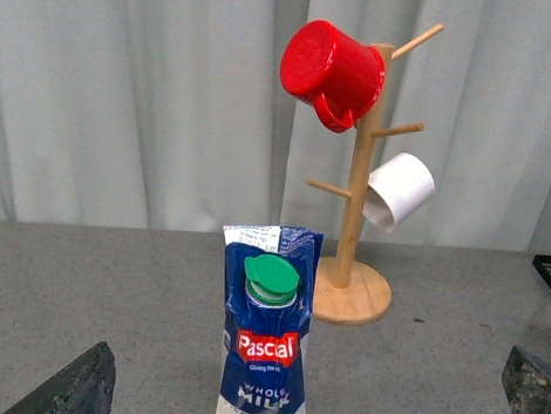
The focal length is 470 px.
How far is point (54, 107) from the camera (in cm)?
61.7
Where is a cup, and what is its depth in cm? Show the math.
Position in the image: (331, 72)
Edges: (294, 36), (371, 107)
Size in the image = sqrt((371 - 294)^2 + (107 - 36)^2) = 105 px
Actual size: about 9.2 cm
Depth = focal length * actual size / size in the image = 470 * 9.2 / 105 = 41.2 cm
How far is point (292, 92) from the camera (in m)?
0.411
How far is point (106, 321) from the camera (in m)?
0.532
